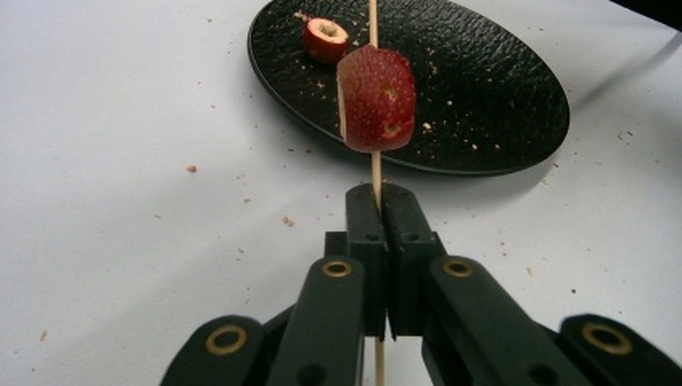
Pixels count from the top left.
Which is nearer to us in this shot, the surface at (452, 84) or the surface at (419, 28)?
the surface at (452, 84)
I want the one farther from the camera, the surface at (94, 36) or the surface at (86, 198).
the surface at (94, 36)
Depth ordering question: the surface at (282, 161) in front of the surface at (571, 24) relative to the camera?
yes
Checking: how far is the surface at (658, 168) from my camera right now?
0.235 m
How far is it from the surface at (94, 36) over to the surface at (86, 198)?
0.132 m
If I drew a straight line from the surface at (658, 168) to the surface at (452, 84), how long would it be?
0.150 m
